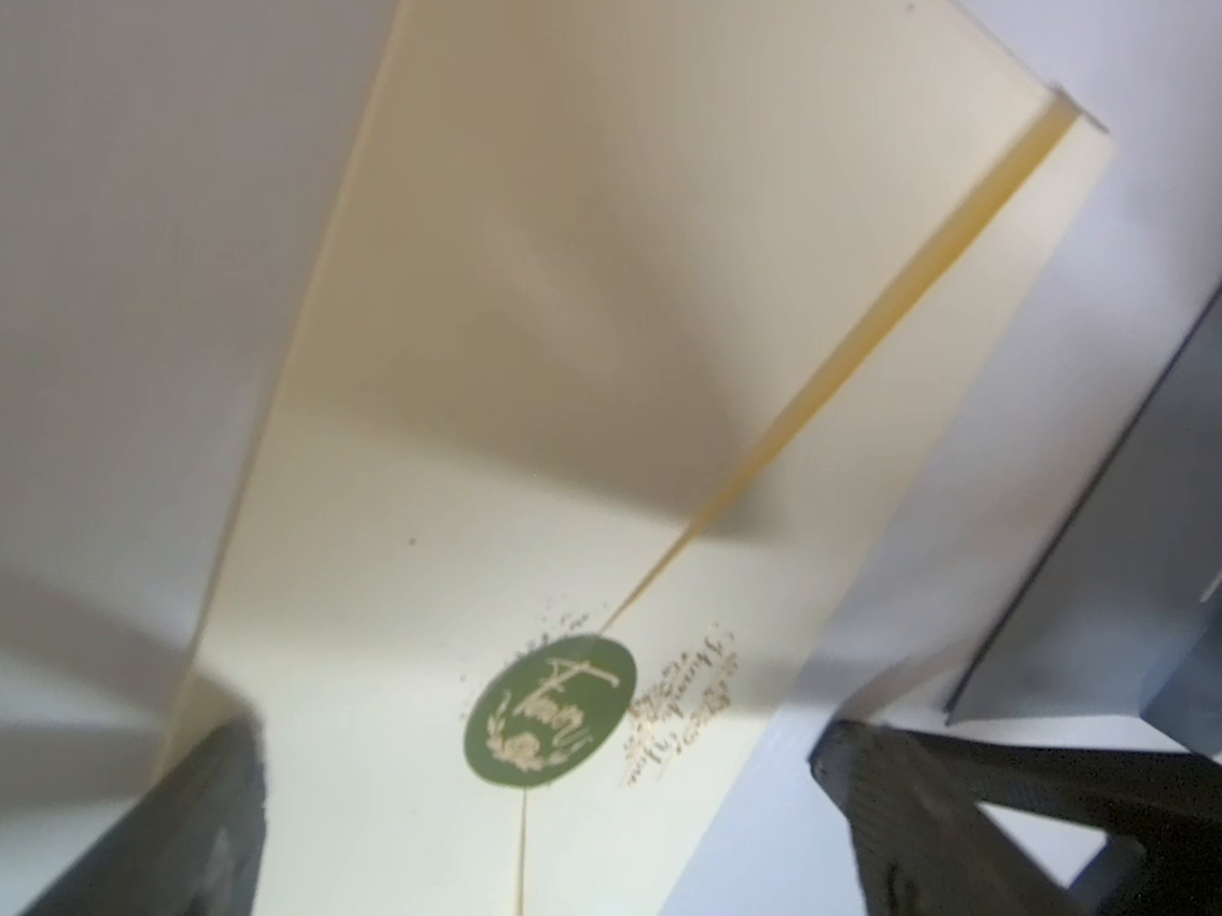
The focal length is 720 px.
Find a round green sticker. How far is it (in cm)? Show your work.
Pixel: (550, 706)
Edges: (483, 777), (618, 642)
Apparent span = √((618 − 483)² + (777 − 642)²) = 191 px
True span ≈ 3.1 cm
Distance from the camera = focal length × true span ÷ apparent span = 720 × 3.1 ÷ 191 = 11.7 cm
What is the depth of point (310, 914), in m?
0.116
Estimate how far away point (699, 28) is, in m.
0.080
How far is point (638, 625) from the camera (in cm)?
11.9
